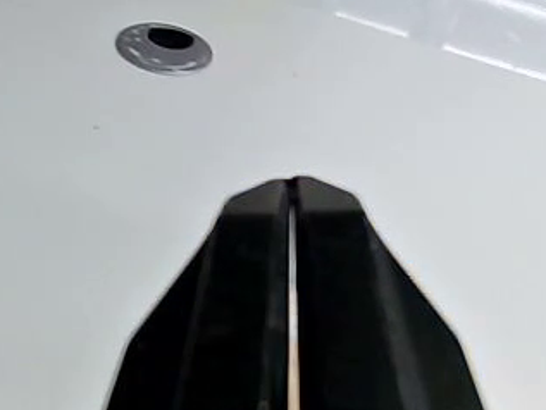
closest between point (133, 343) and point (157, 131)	point (133, 343)
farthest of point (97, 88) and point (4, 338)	point (97, 88)
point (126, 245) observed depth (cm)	21.0
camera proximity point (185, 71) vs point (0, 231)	point (0, 231)
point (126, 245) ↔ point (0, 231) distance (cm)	4.6
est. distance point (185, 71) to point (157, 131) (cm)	6.5
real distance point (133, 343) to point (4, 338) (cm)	12.3
